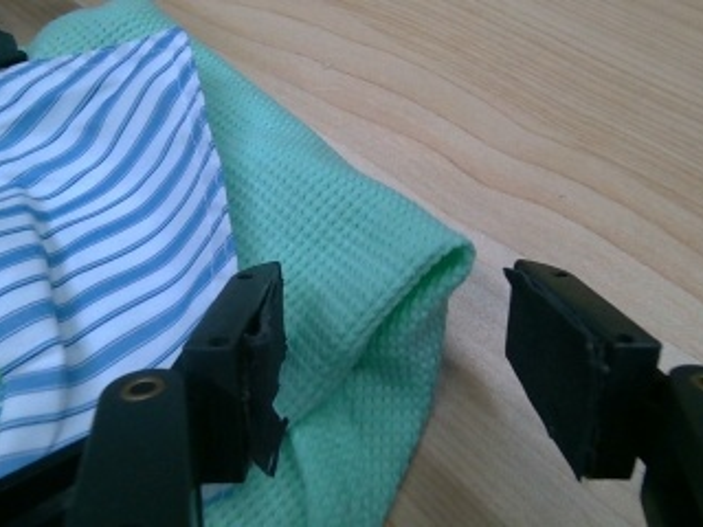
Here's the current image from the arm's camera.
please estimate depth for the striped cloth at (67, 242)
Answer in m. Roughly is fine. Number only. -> 0.11
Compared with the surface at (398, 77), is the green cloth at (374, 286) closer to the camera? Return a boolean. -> true
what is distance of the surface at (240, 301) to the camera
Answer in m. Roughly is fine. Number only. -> 0.08
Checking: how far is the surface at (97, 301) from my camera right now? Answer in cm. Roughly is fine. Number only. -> 10
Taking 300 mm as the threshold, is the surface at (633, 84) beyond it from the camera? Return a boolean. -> false
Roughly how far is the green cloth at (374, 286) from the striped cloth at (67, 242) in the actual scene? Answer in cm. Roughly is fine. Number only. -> 7
